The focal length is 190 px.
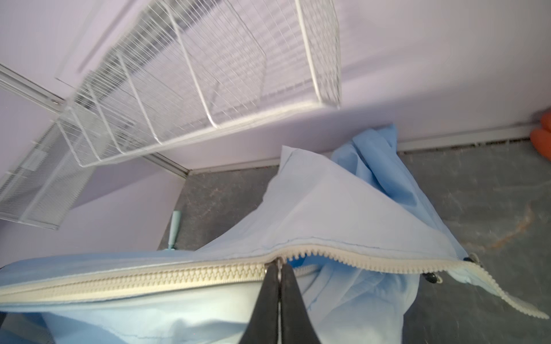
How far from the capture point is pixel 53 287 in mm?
115

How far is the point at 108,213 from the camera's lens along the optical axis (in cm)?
63.1

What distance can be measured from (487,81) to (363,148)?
0.180m

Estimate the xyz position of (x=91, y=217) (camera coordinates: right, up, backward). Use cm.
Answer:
(-57.6, -15.0, -59.5)

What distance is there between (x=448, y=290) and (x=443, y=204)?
0.118 m

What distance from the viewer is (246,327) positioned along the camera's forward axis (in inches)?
2.44

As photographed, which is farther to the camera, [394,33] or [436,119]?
[436,119]

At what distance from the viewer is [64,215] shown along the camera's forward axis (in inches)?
17.34

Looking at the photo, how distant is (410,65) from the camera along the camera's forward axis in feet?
0.909

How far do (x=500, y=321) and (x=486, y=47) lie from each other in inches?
12.49

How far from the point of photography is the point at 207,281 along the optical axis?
0.097 meters

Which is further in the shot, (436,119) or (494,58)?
(436,119)

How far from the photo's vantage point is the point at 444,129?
357 millimetres

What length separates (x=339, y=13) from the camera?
240mm

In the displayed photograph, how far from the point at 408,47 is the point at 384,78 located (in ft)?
0.163

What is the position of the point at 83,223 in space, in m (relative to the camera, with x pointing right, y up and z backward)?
(-0.584, -0.162, -0.580)

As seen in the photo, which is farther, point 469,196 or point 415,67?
point 469,196

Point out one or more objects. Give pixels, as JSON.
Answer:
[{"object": "orange glove", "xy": [544, 136]}]
